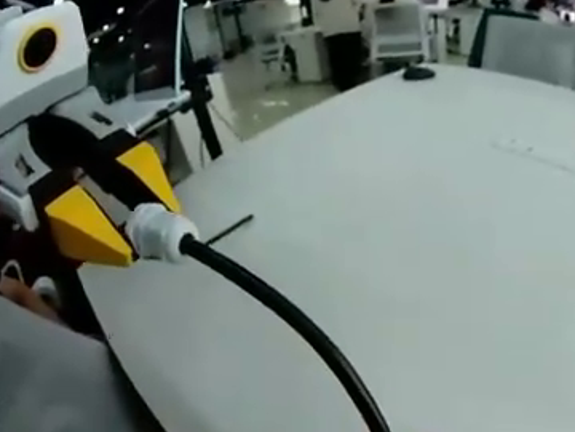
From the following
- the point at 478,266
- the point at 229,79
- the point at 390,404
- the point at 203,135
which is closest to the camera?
the point at 390,404

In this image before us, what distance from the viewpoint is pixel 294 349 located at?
0.887 ft

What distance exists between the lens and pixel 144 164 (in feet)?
0.524

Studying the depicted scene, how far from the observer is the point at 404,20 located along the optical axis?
2.428m

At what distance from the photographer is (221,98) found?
2.025 metres

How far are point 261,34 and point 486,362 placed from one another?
5.954 m

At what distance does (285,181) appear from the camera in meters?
0.519

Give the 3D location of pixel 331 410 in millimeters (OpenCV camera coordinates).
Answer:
(26, 140, 216)

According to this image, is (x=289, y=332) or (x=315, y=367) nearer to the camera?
(x=315, y=367)

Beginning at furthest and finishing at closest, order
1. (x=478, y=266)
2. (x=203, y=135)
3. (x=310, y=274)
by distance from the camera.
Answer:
(x=203, y=135)
(x=310, y=274)
(x=478, y=266)

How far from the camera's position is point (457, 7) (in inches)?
176.76

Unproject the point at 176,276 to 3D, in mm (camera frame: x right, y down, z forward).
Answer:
(-141, 68, 403)

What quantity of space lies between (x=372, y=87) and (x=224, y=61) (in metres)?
5.115

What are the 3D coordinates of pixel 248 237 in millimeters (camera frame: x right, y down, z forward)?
(-49, 26, 424)

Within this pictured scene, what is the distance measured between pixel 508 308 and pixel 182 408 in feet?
0.987

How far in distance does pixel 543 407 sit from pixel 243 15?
623.8cm

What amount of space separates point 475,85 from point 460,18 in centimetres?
516.4

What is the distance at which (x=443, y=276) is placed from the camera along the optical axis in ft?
0.945

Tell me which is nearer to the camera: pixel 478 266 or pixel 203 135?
pixel 478 266

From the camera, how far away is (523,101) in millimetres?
644

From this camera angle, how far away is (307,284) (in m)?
0.330

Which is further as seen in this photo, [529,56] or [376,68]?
[376,68]

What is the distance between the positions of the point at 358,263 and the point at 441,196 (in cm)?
15.4
